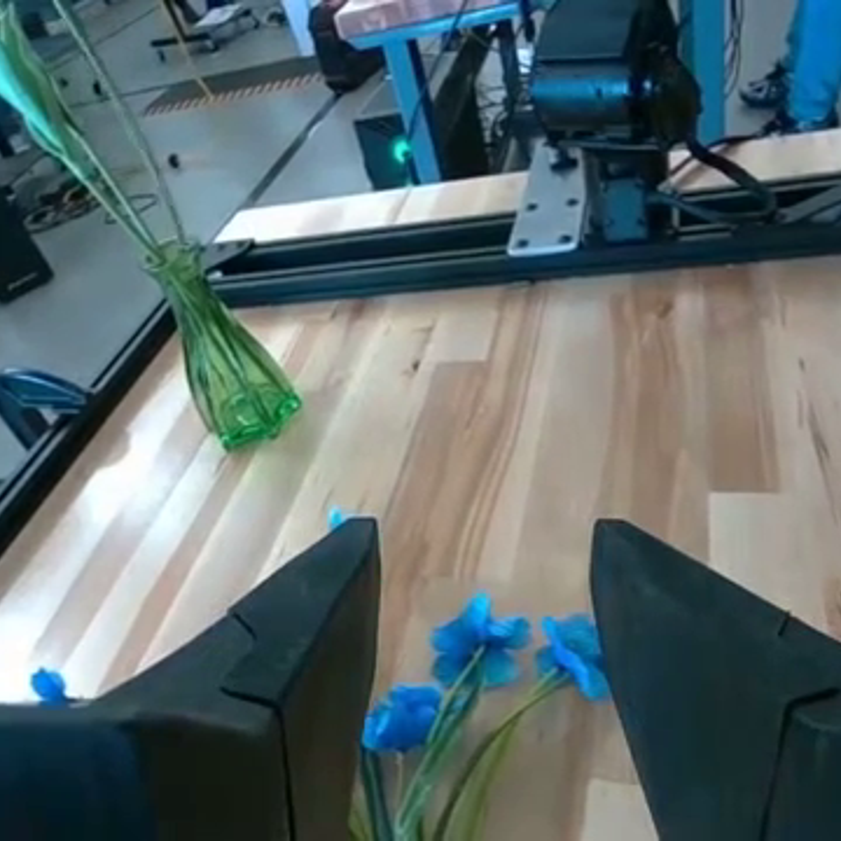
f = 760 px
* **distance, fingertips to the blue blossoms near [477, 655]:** 0.217 m
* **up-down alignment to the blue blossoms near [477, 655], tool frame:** 0.140 m down
